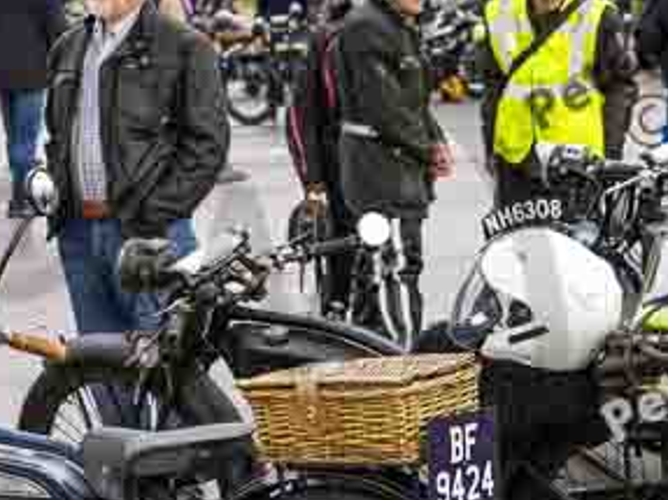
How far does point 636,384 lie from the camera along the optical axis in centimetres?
527

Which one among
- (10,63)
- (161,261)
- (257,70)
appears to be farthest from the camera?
(257,70)

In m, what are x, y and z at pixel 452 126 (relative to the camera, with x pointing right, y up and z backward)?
(1.21, 1.26, -22.42)

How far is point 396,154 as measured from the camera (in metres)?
8.82

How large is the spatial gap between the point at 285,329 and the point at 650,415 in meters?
1.08

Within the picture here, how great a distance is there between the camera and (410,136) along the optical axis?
28.7ft

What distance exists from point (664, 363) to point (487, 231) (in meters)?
1.99

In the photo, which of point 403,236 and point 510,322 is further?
point 403,236

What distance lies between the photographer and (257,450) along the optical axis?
13.5 feet

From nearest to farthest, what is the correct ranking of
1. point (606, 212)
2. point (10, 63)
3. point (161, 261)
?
point (161, 261), point (606, 212), point (10, 63)

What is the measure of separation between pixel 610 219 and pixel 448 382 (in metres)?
2.60

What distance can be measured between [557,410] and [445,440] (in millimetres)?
1464

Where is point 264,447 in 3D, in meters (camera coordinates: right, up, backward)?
(-0.13, -0.37, -4.06)

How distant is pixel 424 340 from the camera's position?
5.54 meters

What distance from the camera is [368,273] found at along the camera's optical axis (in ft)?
29.1

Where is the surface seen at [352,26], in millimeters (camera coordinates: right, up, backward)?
(72, 897, -8760)

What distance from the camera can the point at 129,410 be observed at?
5808 mm

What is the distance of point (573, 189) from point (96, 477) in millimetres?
2830

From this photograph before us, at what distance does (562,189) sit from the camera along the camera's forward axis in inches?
266

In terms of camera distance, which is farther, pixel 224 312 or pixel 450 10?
pixel 450 10

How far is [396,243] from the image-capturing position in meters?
8.53

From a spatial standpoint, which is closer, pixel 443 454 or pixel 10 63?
pixel 443 454

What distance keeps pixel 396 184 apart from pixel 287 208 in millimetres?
6627
